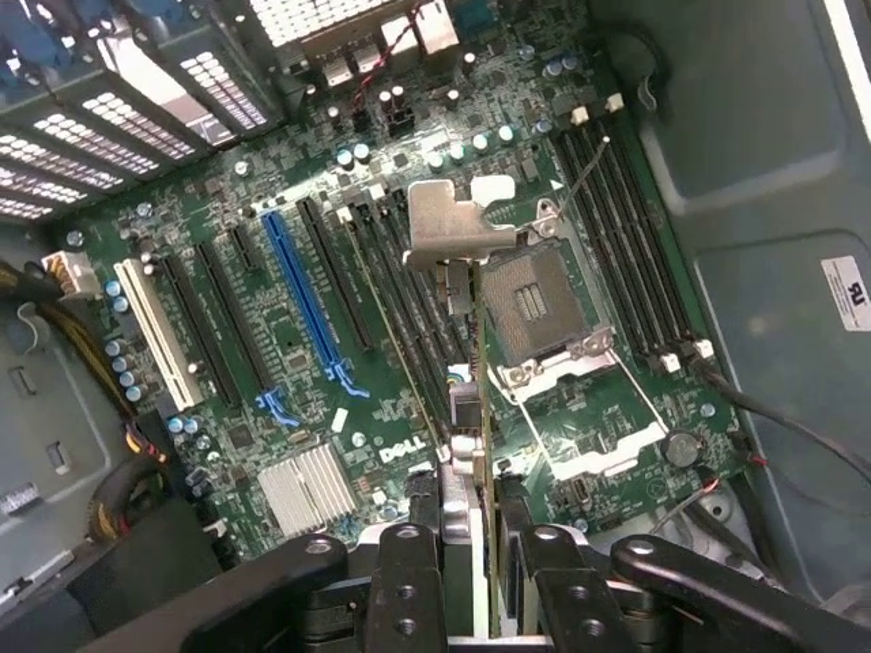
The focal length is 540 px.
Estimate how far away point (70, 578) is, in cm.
19.9
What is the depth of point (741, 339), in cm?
28.5
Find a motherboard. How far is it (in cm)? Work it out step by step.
Position in the image: (321, 353)
Opposite edges: (164, 424), (665, 211)
Apparent size = √((665 - 164)² + (424 - 211)²) = 544 px
Actual size ≈ 30.6 cm
Distance = focal length · actual size / apparent size = 540 · 30.6 / 544 = 30.4 cm
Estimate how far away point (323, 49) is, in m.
0.270
